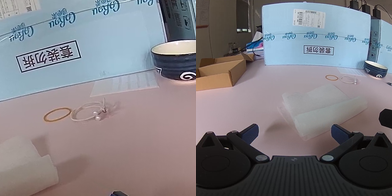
Along the camera's viewing axis, the surface at (86, 195) is 20.6 centimeters out.
Between the paper sheet at (126, 83) and the surface at (86, 195), the distance is 27.7 centimeters.
Of the surface at (179, 19) and the paper sheet at (126, 83), the lower depth value goes to the paper sheet at (126, 83).
The camera sees the surface at (128, 48) at a depth of 48.9 centimeters.
distance from the surface at (116, 91) to the surface at (179, 19) is roughly 25.8 centimeters
distance from the surface at (89, 190) to the surface at (128, 48) is roughly 33.5 centimeters
